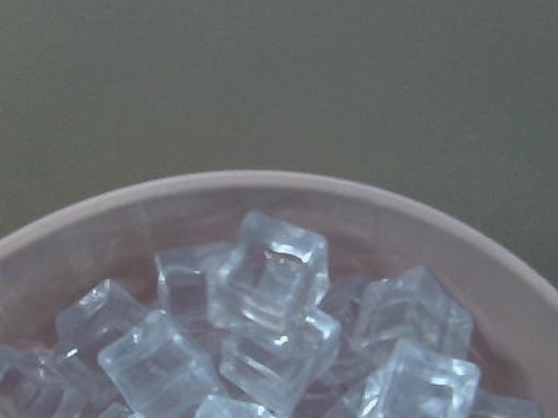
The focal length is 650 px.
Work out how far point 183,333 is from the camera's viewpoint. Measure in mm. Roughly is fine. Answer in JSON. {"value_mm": 161}
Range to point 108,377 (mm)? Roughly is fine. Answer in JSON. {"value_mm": 161}
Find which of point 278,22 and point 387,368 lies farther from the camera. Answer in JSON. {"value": "point 278,22"}
